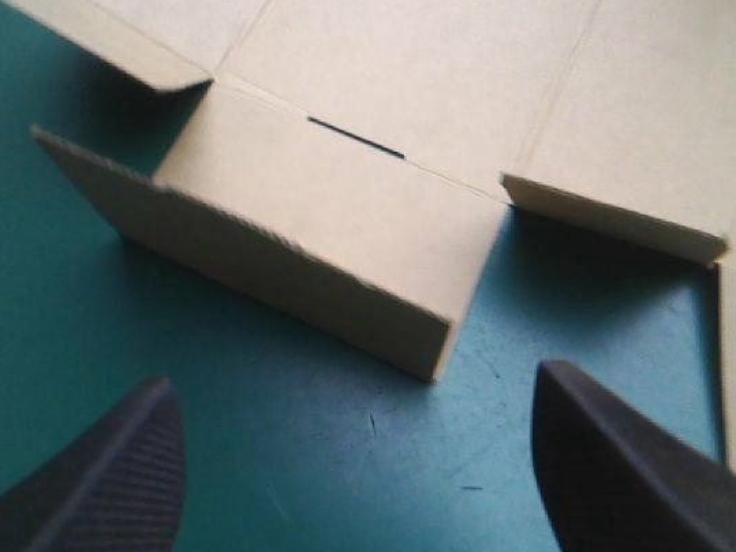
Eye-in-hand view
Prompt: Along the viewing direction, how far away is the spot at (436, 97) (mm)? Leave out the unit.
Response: 374

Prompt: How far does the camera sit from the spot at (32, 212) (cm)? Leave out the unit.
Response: 35.6

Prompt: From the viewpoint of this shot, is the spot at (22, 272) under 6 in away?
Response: No.

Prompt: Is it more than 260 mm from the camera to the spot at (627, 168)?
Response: Yes.

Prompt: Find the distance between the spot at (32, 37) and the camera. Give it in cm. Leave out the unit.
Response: 39.4

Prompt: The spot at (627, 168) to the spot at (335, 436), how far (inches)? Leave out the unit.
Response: 8.0

